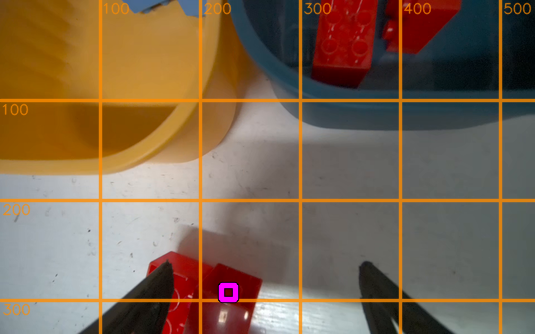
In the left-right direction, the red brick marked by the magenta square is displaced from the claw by 2 cm left.
